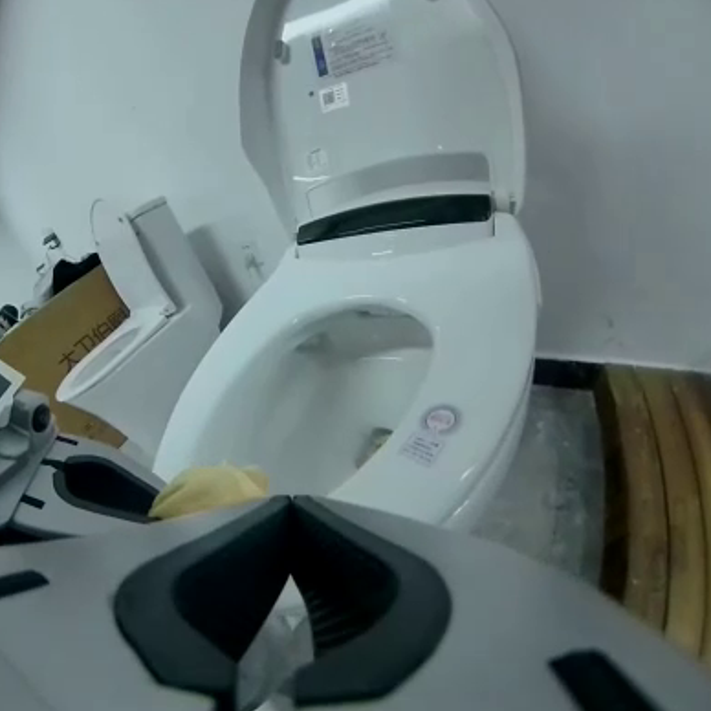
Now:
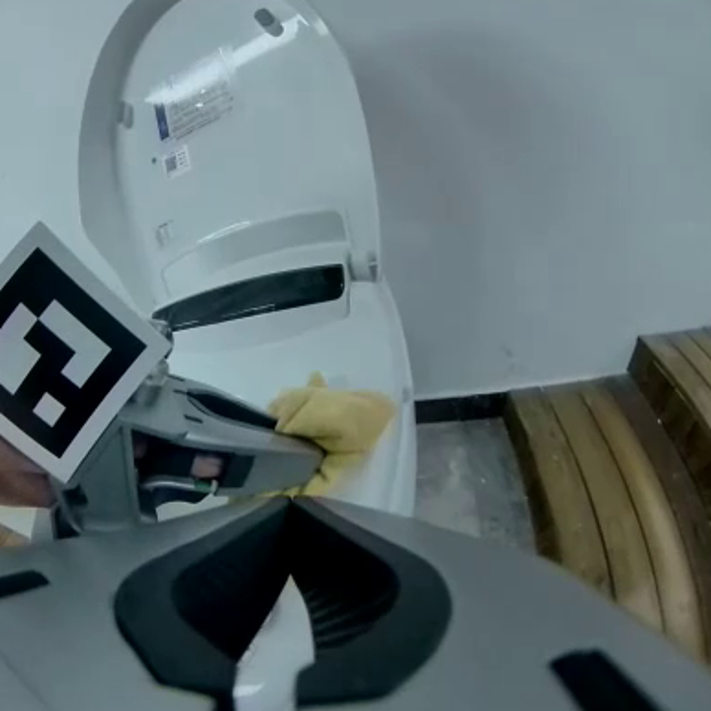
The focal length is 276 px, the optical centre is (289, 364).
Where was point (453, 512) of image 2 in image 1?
[535, 466]
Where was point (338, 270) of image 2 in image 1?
[484, 198]
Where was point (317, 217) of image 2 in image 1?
[464, 156]
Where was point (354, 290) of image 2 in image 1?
[498, 218]
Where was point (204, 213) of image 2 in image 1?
[358, 143]
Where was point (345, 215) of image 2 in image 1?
[490, 158]
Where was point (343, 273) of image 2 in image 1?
[489, 202]
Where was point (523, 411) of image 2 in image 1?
[615, 384]
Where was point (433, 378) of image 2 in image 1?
[536, 335]
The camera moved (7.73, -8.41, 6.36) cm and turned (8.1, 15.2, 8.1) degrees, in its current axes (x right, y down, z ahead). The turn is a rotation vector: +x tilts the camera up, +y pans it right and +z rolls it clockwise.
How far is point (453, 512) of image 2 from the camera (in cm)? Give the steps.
In image 1: (535, 466)
Lens distortion: too large to triangulate
Depth ≈ 48.5 cm
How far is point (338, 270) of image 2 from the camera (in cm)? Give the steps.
In image 1: (484, 198)
Lens distortion: too large to triangulate
Depth ≈ 27.9 cm
